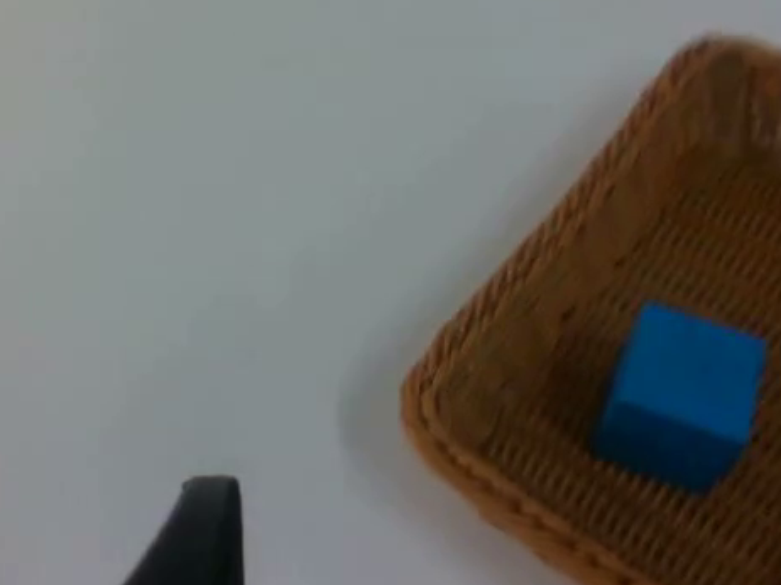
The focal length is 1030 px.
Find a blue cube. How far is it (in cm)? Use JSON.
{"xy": [682, 394], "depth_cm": 40.8}
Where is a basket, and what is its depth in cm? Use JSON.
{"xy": [465, 338], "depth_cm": 42.7}
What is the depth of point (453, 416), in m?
0.431
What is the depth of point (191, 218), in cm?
53.8
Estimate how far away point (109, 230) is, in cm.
53.3
